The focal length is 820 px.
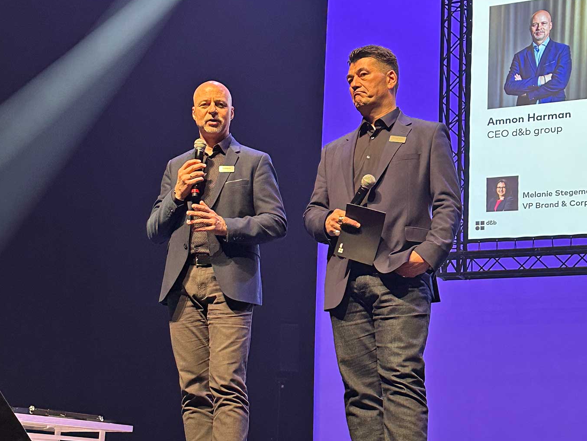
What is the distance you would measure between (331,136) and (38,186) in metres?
2.29

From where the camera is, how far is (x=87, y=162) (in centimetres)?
444

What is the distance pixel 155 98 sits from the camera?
15.9 feet

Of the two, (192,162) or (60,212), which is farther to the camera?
(60,212)

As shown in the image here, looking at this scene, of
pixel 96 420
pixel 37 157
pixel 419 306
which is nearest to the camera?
pixel 419 306

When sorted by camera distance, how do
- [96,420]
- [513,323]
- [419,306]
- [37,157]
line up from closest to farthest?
[419,306] < [96,420] < [37,157] < [513,323]

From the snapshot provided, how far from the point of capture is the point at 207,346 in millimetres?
2895

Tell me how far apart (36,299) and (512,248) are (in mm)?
2737

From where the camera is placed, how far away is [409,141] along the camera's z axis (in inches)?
113

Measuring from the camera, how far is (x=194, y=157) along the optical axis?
3051 mm

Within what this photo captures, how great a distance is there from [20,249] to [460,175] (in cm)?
260

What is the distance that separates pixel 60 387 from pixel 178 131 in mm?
1643

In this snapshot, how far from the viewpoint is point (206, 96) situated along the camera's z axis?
3051mm

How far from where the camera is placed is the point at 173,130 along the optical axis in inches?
193

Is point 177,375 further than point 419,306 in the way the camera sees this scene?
Yes

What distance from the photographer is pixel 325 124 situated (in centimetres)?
585

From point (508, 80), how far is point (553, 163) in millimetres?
649

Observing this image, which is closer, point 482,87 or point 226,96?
point 226,96

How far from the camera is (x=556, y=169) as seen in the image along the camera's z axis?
4.80 m

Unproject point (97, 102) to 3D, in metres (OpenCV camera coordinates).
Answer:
(-1.07, -0.64, 4.53)

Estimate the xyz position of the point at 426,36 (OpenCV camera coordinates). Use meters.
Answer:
(0.91, -1.26, 5.61)

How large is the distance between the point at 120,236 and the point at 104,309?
412mm

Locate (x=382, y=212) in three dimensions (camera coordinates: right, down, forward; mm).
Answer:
(292, -26, 2684)
